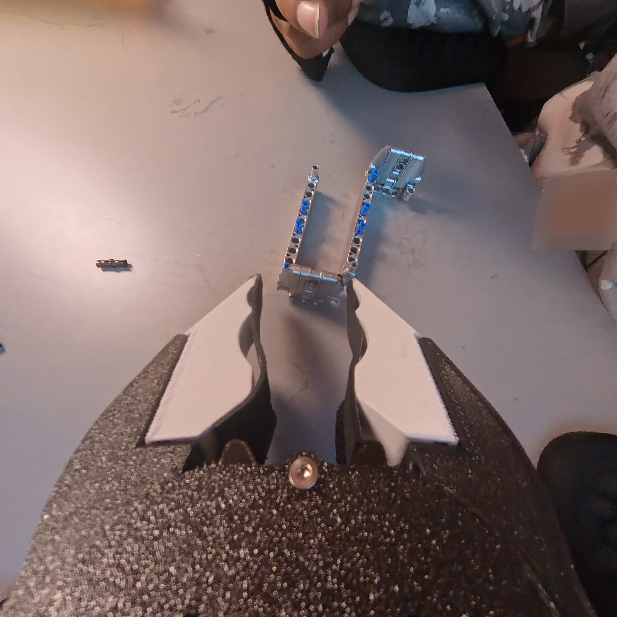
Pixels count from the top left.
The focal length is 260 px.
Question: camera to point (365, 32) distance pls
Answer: 0.248 metres

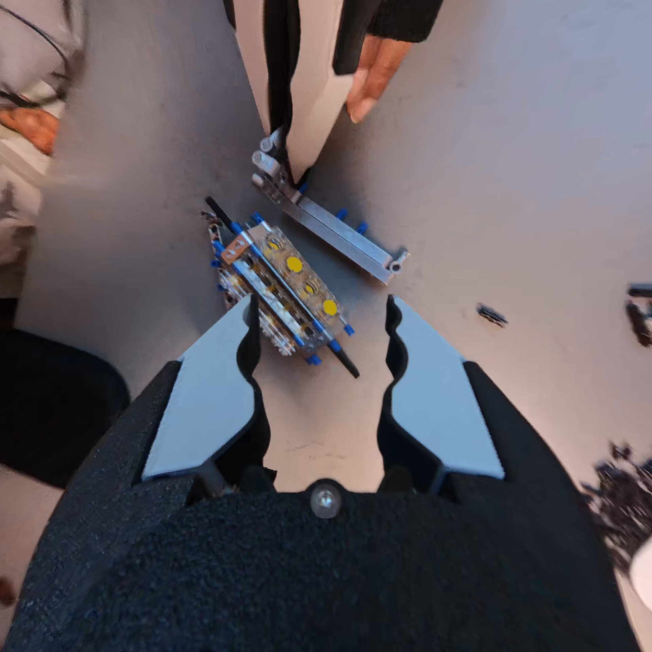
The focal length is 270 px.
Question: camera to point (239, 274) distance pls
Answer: 0.161 metres

